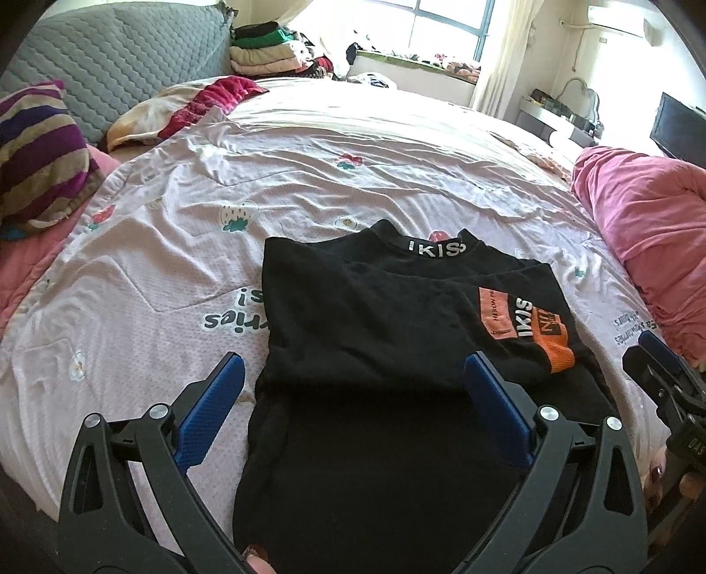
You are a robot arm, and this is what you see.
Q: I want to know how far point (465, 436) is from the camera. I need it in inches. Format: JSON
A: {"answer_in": 7.2}
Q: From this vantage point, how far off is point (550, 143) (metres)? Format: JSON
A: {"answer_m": 1.815}
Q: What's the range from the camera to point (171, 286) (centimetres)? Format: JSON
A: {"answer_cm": 25.4}
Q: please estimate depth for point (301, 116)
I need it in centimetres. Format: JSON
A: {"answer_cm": 69.4}
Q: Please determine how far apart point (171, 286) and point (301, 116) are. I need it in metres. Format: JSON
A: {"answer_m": 0.665}
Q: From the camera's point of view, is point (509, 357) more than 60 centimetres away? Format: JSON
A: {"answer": false}
